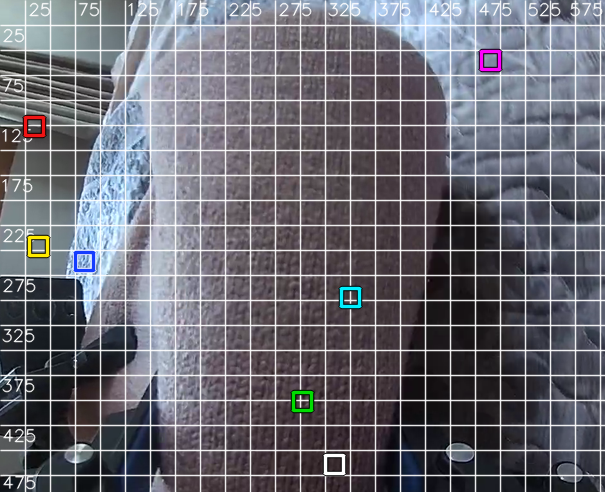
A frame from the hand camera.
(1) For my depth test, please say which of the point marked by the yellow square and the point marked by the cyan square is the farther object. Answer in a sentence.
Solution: Comparing the point marked by the yellow square with the point marked by the cyan square, the object at greater depth is the point marked by the yellow square.
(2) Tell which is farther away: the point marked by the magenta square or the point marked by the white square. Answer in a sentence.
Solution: Of the point marked by the magenta square and the point marked by the white square, the one sitting further away is the point marked by the magenta square.
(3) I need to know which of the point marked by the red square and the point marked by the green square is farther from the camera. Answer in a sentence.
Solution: Of the point marked by the red square and the point marked by the green square, the one sitting further away is the point marked by the red square.
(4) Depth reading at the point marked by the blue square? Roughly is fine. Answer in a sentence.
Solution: The estimated depth of the point marked by the blue square from the camera is 79 centimetres.
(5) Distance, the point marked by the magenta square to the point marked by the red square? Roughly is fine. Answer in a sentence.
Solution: Between the point marked by the magenta square and the point marked by the red square, the distance is 169 centimetres.
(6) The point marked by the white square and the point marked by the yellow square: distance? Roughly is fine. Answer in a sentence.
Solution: The distance of the point marked by the white square from the point marked by the yellow square is about 160 centimetres.
